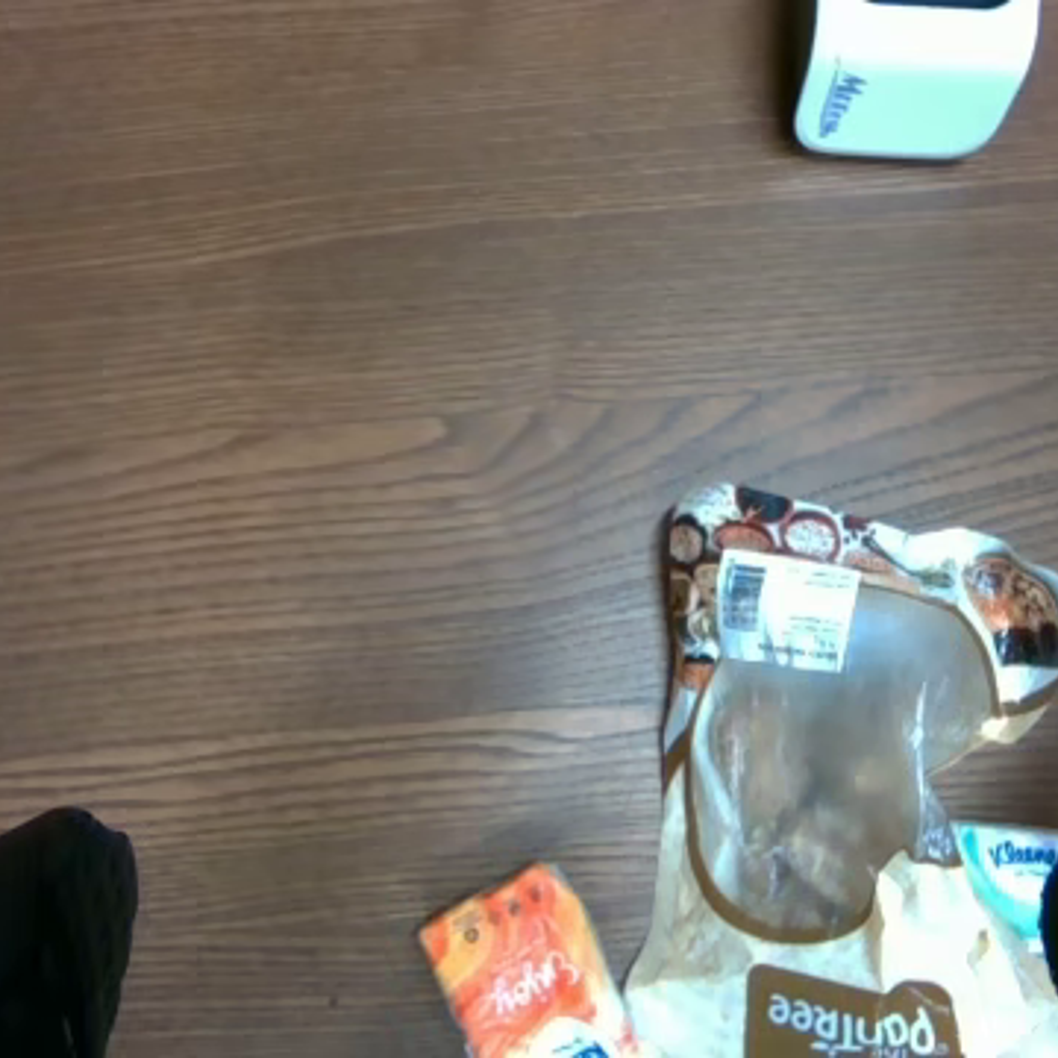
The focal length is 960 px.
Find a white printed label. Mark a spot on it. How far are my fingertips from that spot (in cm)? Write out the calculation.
Where the fingertips would meet: at (567, 869), depth ~ 9.5 cm
White printed label: at (786, 598), depth ~ 32.5 cm
Forward = object depth - fingertip depth = 32.5 - 9.5 = 23.0 cm
Right of the fingertips ~ 7.2 cm
Down from the fingertips ~ -1.1 cm
Total distance = sqrt(forward**2 + right**2 + down**2) = sqrt(23.0**2 + 7.2**2 + (-1.1)**2) = 24.1 cm
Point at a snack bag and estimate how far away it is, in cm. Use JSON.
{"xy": [871, 636], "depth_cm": 31.1}
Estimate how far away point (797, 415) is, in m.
0.40
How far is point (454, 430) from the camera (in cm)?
39.5
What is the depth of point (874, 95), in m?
0.39
